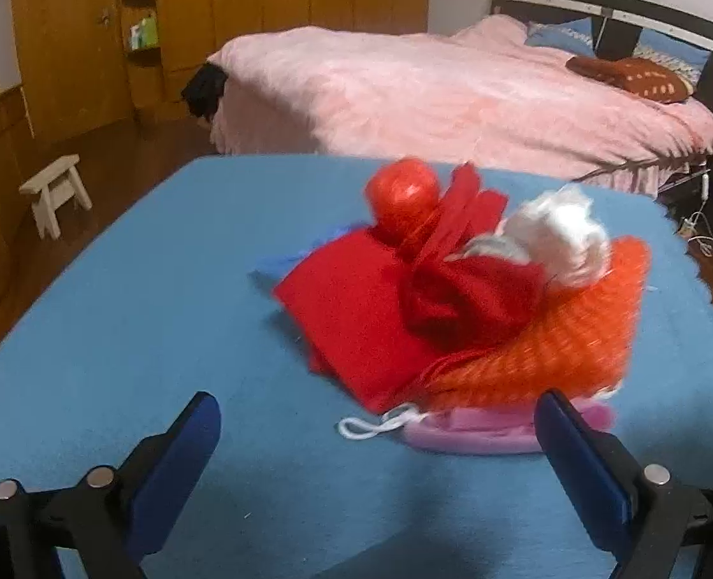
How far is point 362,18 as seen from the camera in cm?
267.5

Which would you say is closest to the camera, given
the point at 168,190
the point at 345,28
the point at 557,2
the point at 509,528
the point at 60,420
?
the point at 509,528

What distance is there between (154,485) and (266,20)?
313.8 cm

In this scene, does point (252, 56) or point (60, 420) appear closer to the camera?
point (60, 420)

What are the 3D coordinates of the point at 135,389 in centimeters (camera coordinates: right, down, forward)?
(-13.1, 5.9, 19.9)

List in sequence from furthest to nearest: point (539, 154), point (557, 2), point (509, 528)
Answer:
point (557, 2), point (539, 154), point (509, 528)

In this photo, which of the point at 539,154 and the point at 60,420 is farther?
the point at 539,154

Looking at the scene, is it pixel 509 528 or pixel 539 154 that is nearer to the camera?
pixel 509 528

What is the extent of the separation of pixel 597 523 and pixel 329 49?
133.8 cm

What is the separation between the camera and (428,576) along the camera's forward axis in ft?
0.414

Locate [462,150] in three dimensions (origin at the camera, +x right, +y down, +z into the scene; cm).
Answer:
(16.1, -21.3, 55.9)

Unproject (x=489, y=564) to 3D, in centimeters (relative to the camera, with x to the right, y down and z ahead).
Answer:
(5.4, 11.7, 12.8)

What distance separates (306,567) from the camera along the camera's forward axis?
0.428 ft

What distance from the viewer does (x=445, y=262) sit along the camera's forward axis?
18.5 centimetres

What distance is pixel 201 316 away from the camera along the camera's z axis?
0.807 ft

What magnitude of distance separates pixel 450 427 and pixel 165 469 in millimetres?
123

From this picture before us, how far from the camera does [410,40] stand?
61.42 inches

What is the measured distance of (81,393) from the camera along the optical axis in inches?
7.57

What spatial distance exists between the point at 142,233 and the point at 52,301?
110 mm

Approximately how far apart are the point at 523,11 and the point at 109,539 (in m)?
2.956

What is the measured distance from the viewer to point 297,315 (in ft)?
0.651

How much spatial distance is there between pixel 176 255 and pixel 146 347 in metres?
0.101

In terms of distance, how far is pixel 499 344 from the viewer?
0.569 feet
